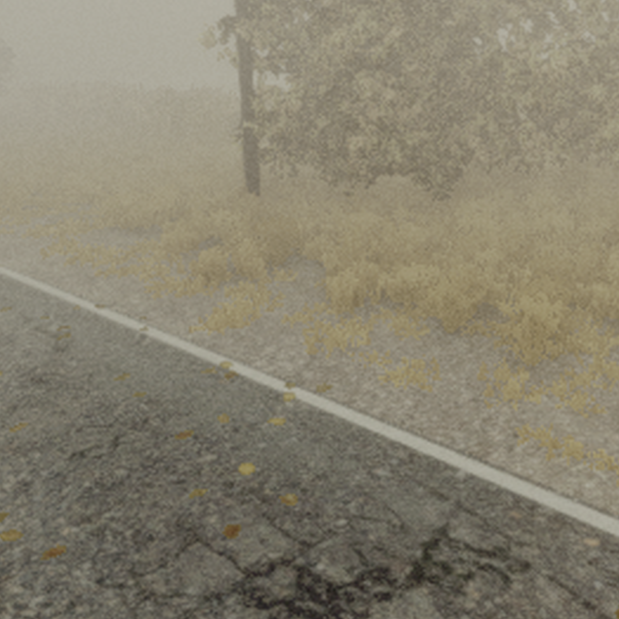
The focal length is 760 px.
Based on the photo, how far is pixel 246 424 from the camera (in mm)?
6766

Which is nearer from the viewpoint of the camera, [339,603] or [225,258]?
[339,603]

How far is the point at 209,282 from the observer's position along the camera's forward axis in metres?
11.0

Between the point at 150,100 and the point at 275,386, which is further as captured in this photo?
the point at 150,100

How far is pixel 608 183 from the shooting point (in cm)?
1374

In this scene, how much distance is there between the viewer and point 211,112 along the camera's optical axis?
23771 mm

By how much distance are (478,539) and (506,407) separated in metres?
2.06

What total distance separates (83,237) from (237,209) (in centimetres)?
309

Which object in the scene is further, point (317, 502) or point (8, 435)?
point (8, 435)

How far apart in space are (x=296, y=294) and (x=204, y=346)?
1.87 metres

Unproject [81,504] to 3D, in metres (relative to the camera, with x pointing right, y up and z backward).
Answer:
(-1.56, -1.29, -5.87)

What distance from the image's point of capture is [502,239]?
35.0ft

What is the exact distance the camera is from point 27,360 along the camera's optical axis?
28.1 feet

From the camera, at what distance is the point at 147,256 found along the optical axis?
1278 centimetres

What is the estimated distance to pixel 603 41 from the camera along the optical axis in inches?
469

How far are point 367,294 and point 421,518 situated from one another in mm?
4933

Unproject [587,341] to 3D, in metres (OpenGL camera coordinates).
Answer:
(2.86, -0.29, -7.66)

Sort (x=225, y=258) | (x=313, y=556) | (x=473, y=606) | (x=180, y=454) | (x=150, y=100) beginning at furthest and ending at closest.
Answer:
1. (x=150, y=100)
2. (x=225, y=258)
3. (x=180, y=454)
4. (x=313, y=556)
5. (x=473, y=606)

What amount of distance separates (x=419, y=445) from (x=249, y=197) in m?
8.21

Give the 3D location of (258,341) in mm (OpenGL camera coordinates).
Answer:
(-535, -290, -8926)

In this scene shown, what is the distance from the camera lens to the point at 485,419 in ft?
22.0

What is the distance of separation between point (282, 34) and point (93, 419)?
10721 mm

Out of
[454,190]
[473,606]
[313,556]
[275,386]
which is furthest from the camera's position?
[454,190]
